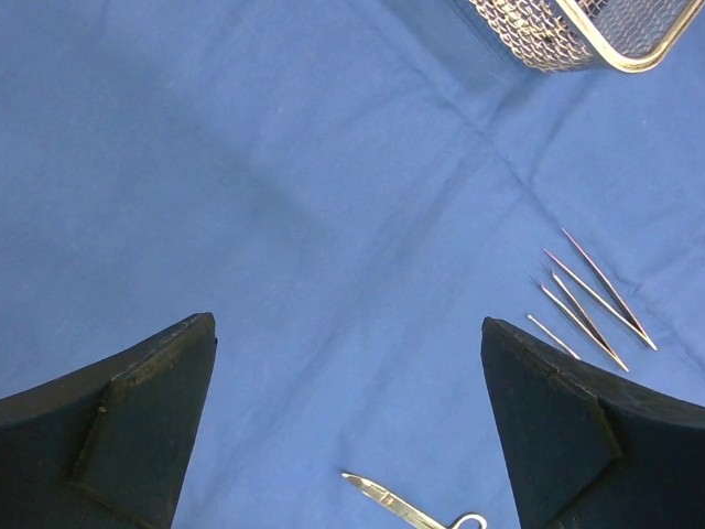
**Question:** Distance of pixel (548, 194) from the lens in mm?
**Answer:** 300

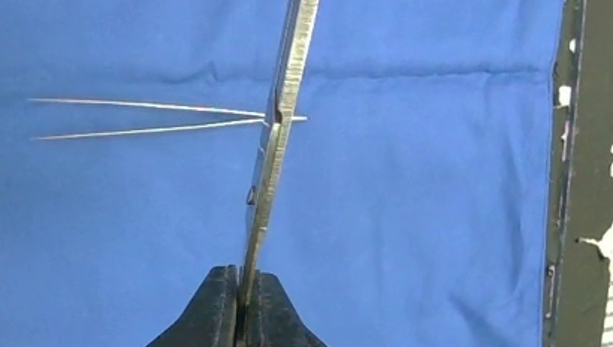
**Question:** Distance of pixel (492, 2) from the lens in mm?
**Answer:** 366

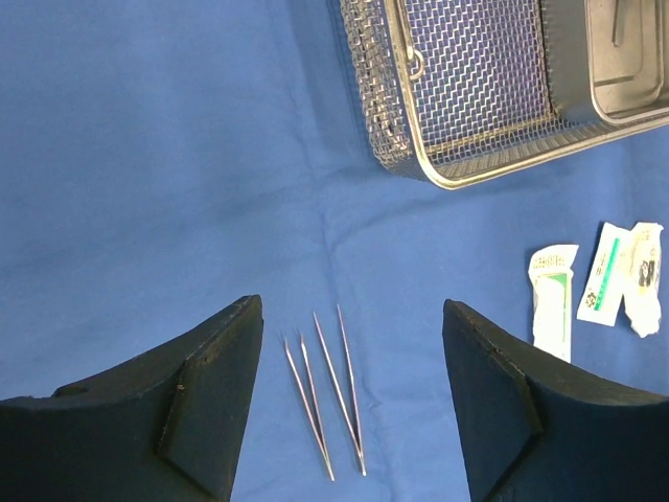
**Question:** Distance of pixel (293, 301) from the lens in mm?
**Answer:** 301

